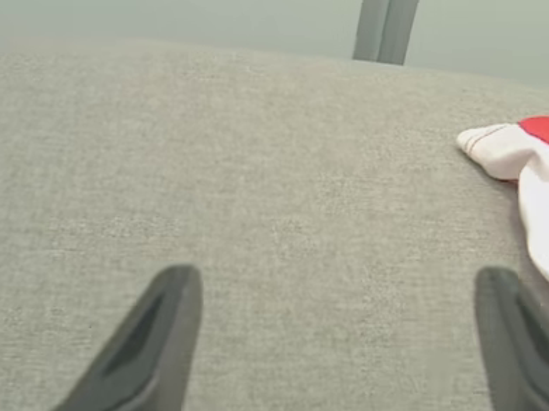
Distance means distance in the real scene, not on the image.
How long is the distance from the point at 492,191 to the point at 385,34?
0.554 meters

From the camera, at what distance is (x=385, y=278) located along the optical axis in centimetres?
29.1

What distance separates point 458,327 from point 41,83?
278mm

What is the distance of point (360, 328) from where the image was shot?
0.266 m

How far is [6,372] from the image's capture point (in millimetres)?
233

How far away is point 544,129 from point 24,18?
66.0 cm

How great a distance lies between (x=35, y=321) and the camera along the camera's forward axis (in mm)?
251

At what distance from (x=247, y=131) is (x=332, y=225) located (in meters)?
0.095

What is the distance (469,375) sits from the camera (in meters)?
0.253

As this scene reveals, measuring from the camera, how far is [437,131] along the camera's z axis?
419mm

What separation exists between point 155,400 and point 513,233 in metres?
0.280

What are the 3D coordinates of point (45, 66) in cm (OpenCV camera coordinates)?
(-13.9, -8.5, 43.4)

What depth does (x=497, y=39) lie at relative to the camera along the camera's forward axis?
885 millimetres

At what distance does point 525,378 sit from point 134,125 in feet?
1.053

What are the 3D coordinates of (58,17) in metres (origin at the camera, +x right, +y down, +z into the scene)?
(-0.249, -0.218, 0.824)

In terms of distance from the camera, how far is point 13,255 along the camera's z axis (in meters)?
0.278

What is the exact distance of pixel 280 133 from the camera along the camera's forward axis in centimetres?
38.8

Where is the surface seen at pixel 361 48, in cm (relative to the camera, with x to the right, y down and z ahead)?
(11.1, -19.7, 87.0)
